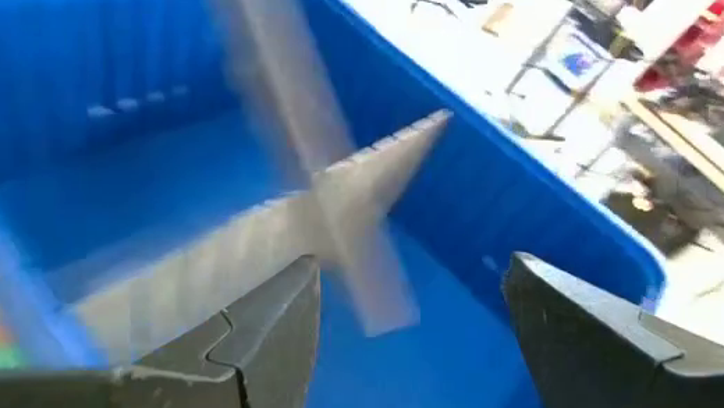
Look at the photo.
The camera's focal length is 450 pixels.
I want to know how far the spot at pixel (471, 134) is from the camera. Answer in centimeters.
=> Roughly 43.7 cm.
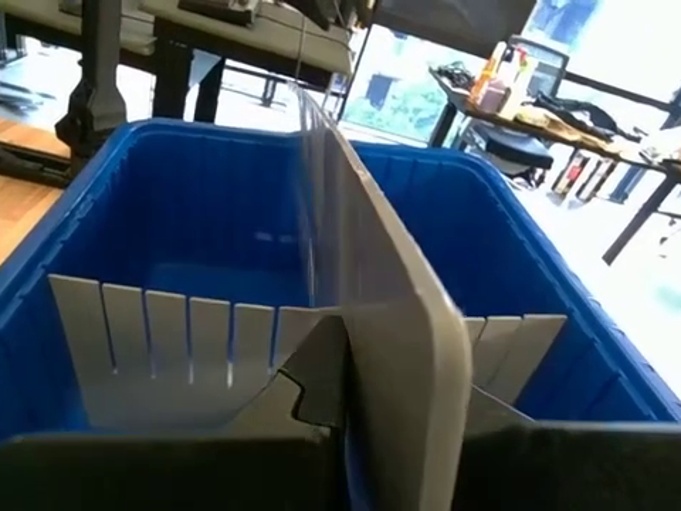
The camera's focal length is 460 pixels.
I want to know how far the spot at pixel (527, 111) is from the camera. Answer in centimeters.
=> Roughly 193.7 cm.
